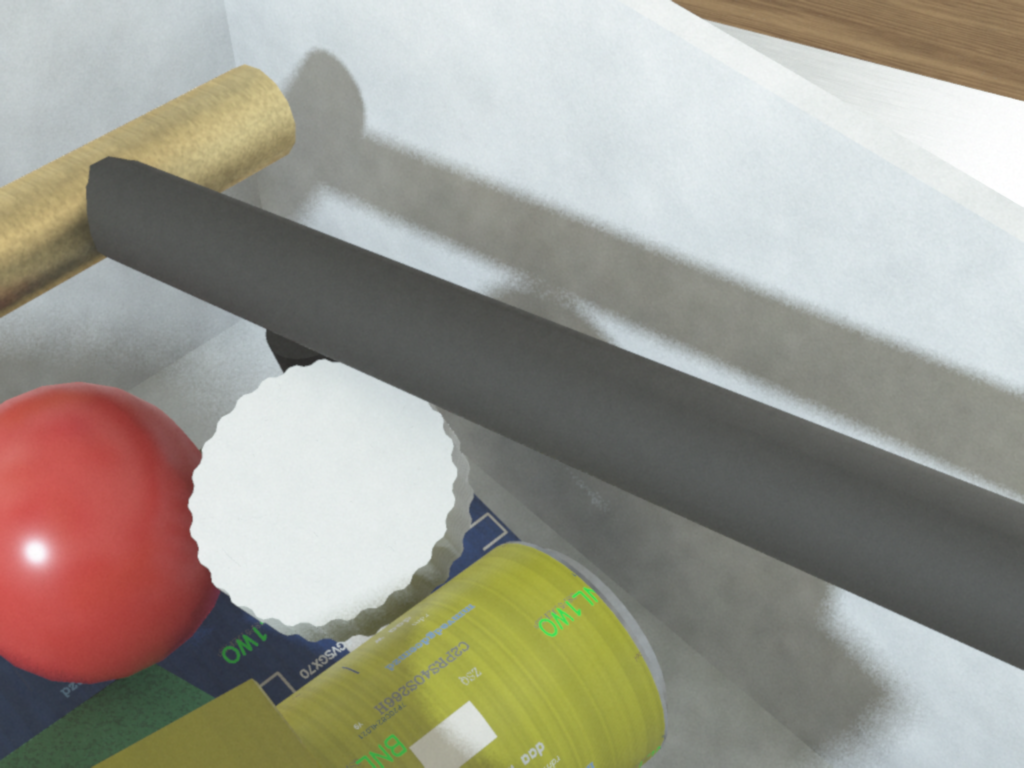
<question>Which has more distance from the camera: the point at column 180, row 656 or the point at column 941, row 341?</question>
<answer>The point at column 180, row 656.</answer>
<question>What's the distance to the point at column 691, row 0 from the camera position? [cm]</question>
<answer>174.7cm.</answer>
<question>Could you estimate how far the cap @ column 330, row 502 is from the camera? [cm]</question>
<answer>33.6cm.</answer>
